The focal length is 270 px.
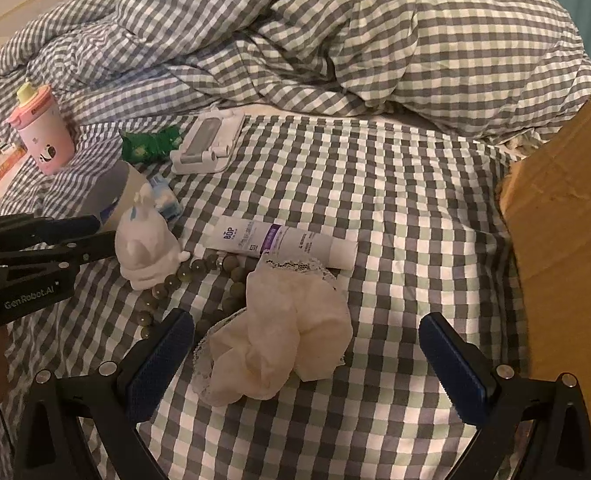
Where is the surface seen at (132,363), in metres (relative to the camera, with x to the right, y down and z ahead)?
(-0.052, 0.039, 0.068)

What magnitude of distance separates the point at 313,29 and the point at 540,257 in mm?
283

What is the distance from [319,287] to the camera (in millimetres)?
137

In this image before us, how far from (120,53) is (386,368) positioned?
1.479 ft

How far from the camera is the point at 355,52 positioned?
0.22 m

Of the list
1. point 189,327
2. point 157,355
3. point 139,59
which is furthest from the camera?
point 139,59

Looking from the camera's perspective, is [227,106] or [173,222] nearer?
[173,222]

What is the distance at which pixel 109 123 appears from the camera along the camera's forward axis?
32.9 centimetres

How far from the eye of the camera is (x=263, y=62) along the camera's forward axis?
286 mm

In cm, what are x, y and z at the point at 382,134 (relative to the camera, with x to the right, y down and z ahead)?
(9.2, -11.2, 26.3)

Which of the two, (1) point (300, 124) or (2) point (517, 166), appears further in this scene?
(1) point (300, 124)

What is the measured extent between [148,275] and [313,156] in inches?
7.06

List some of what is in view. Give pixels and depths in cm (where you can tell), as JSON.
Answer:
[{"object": "white cloth", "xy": [281, 334], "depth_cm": 12.2}, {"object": "tube", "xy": [281, 244], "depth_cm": 18.6}, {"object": "cardboard box", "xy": [584, 272]}]

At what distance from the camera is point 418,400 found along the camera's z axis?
127 mm

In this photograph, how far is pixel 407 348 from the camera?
147 mm

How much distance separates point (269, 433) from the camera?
125 millimetres

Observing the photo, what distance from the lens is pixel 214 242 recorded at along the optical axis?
0.20 metres

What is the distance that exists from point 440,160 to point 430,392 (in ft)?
0.69
